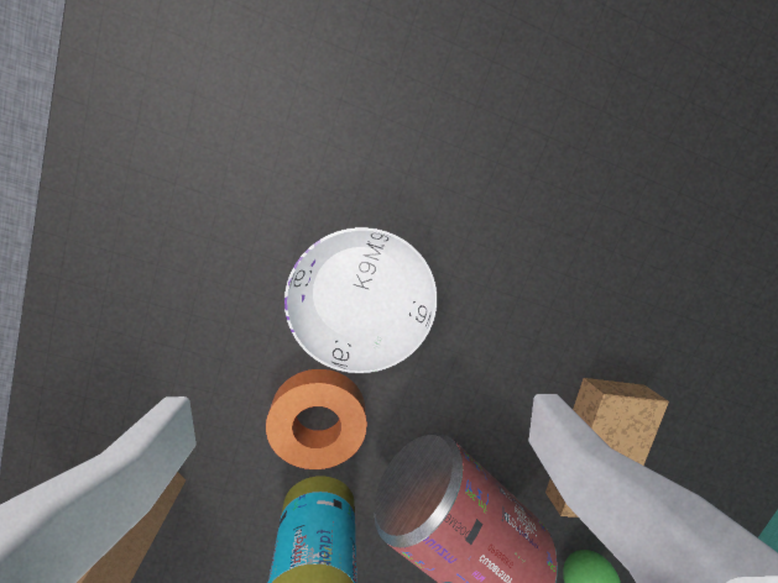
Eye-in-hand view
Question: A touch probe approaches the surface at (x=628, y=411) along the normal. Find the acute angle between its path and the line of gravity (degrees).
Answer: 0

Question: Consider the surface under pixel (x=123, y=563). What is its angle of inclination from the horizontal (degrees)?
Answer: 90

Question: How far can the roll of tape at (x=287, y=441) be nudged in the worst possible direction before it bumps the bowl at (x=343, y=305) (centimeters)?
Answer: 1.7

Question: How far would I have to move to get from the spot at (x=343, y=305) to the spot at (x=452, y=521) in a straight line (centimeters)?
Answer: 13.9

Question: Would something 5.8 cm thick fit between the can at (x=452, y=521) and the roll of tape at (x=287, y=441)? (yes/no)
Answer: no

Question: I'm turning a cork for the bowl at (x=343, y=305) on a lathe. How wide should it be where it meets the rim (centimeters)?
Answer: 8.5

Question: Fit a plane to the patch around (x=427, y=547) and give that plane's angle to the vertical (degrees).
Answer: 79

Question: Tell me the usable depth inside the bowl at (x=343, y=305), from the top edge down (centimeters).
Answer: 2.1

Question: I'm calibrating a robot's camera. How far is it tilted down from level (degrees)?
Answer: 73

